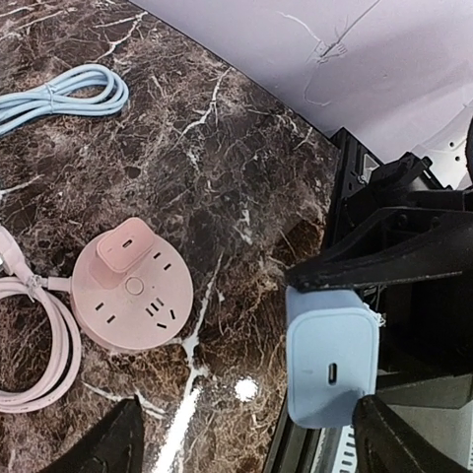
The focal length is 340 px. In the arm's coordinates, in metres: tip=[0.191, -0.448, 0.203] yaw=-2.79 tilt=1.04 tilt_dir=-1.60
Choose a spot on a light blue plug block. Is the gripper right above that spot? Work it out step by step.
Light blue plug block: at (333, 339)
Going straight down, the gripper lands at: (123, 407)
Error right in the picture ≈ 0.014 m
Error up in the picture ≈ 0.021 m
Picture right, in the arm's axes = (cos(yaw), sin(yaw)) = (cos(-2.79), sin(-2.79)) = (-0.939, -0.344)
Picture up, in the arm's axes = (-sin(yaw), cos(yaw)) = (0.344, -0.939)
Move = error right × picture right + error up × picture up = 0.014 × (-0.939, -0.344) + 0.021 × (0.344, -0.939) = (-0.006, -0.025) m
New position = tip + move = (0.191, -0.448) + (-0.006, -0.025) = (0.185, -0.473) m
Distance to move = √((-0.006)² + (-0.025)²) = 0.026 m
Lined up (within 0.02 m)? 0.026 ≥ 0.02, so no
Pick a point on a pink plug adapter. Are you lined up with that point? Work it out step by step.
Pink plug adapter: at (140, 278)
Going straight down, the gripper lands at: (123, 407)
Error right in the picture ≈ -0.002 m
Error up in the picture ≈ 0.101 m
Picture right, in the arm's axes = (cos(yaw), sin(yaw)) = (cos(-2.79), sin(-2.79)) = (-0.939, -0.344)
Picture up, in the arm's axes = (-sin(yaw), cos(yaw)) = (0.344, -0.939)
Move = error right × picture right + error up × picture up = -0.002 × (-0.939, -0.344) + 0.101 × (0.344, -0.939) = (0.037, -0.094) m
New position = tip + move = (0.191, -0.448) + (0.037, -0.094) = (0.228, -0.542) m
Distance to move = √(0.037² + (-0.094)²) = 0.101 m
Lined up (within 0.02 m)? 0.101 ≥ 0.02, so no
